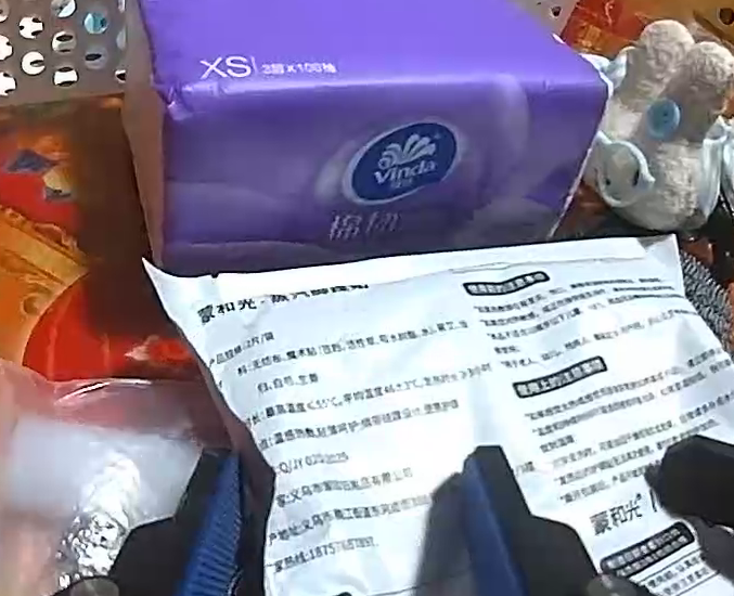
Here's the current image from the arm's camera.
(1) Say the depth of point x=110, y=56. Use centimeters. Number only.
Solution: 21.5
(2) I want to know how far point x=597, y=515 is from point x=126, y=437. Use centimeters. Number only.
Solution: 10.4
(3) How far does point x=597, y=515 lie from the point of view of this shot? Use centimeters. Number only.
Solution: 12.7
(4) Tell me the distance between the camera and point x=22, y=232. Use centimeters. Number only.
Solution: 18.9
